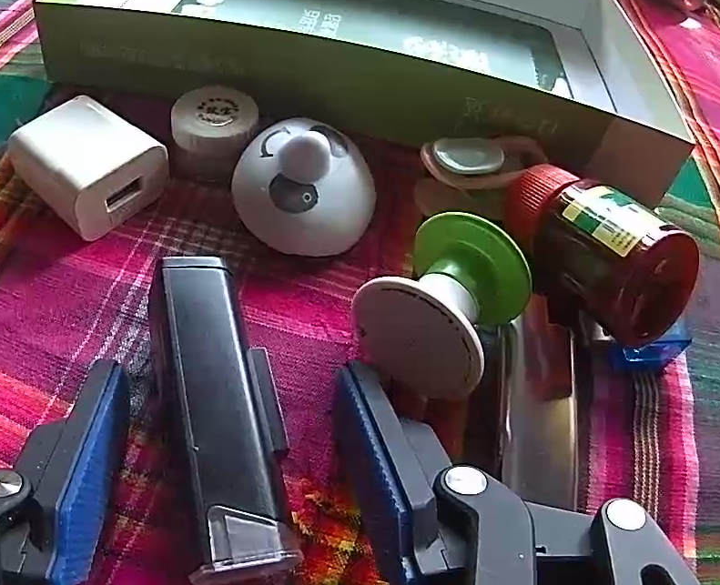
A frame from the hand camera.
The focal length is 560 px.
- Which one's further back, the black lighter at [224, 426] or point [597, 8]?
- point [597, 8]
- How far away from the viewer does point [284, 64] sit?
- 165 mm
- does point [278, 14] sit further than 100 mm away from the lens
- yes
